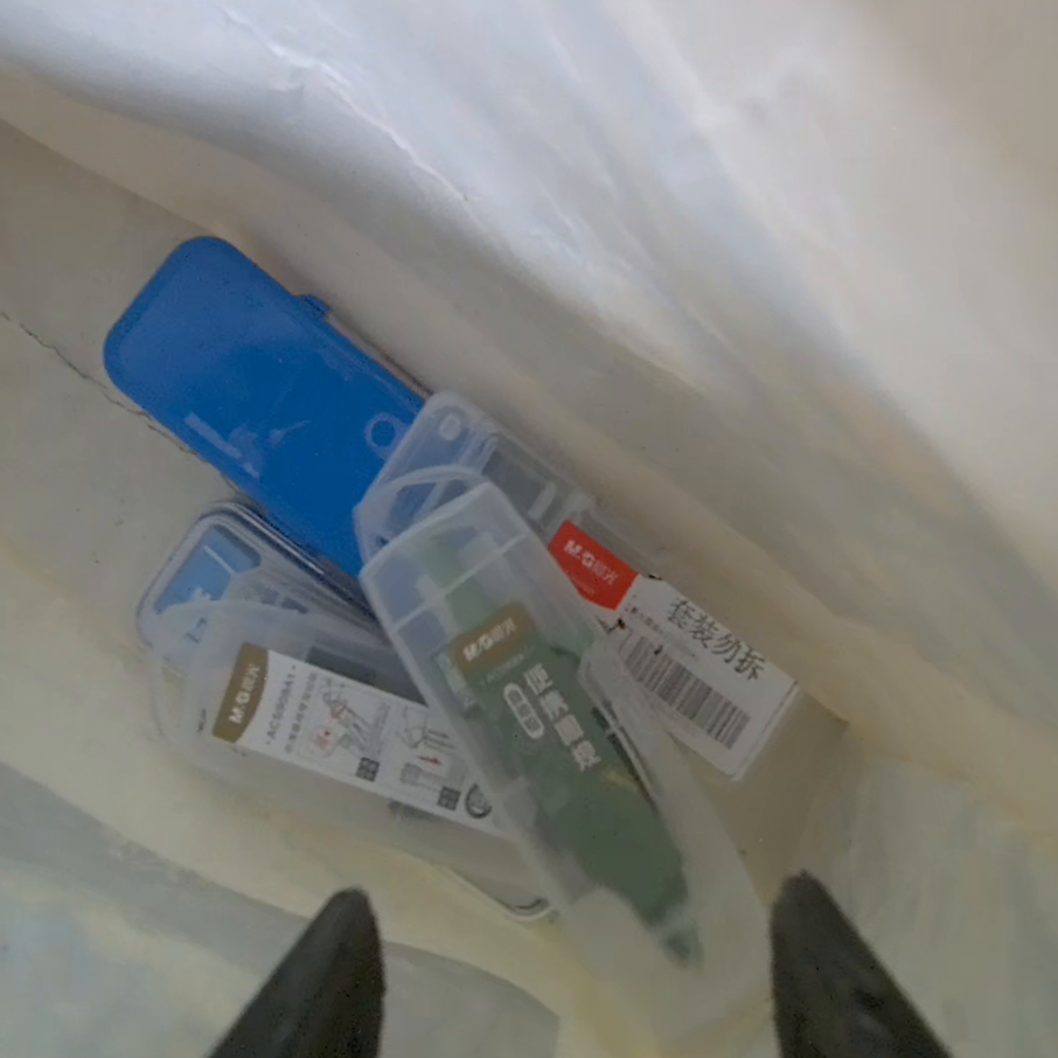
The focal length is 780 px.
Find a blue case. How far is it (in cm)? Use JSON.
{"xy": [229, 355], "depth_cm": 21.9}
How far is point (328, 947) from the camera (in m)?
0.081
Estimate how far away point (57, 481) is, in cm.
24.4
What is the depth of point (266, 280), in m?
0.220
